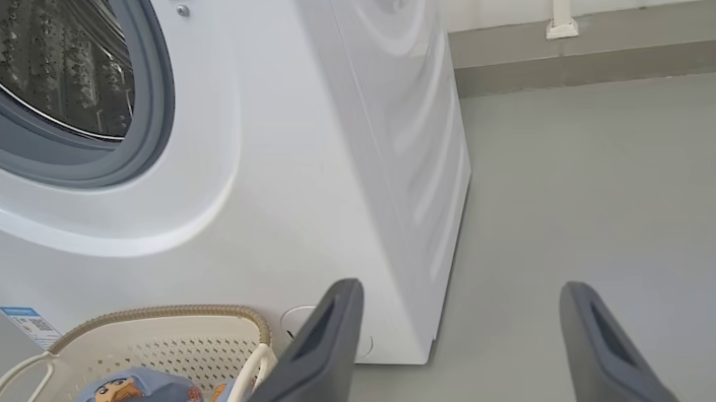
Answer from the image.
Seen from the camera, which is farther off, the point at 524,401 or the point at 33,8?
[A] the point at 33,8
[B] the point at 524,401
Answer:
[A]
How much distance separates the camera from the point at 24,202?
[A] 23 in
[B] 46 in
Answer:
[A]
Of the point at 118,330 and the point at 399,32, which is a longer way from the camera?
[A] the point at 399,32
[B] the point at 118,330
Answer:
[B]
What's the depth to the point at 474,376?
[A] 11 in
[B] 6 in
[C] 21 in
Answer:
[C]
How far into the scene is the point at 101,196, counting from the camera?
[A] 21 in
[B] 11 in
Answer:
[A]
how far is it the point at 118,330 to the point at 399,32
[A] 18 in
[B] 9 in
Answer:
[A]
